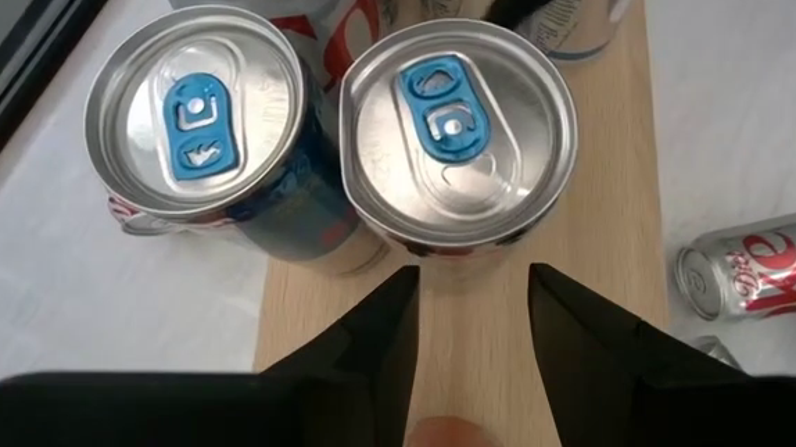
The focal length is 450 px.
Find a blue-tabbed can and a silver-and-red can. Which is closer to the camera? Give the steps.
Blue-tabbed can: at (212, 117), depth ≈ 10.1 cm
Silver-and-red can: at (777, 267), depth ≈ 28.7 cm
Comparison: 10.1 < 28.7
Closer: blue-tabbed can
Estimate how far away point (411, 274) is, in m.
0.10
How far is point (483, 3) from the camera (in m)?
0.21
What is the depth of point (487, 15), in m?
0.10
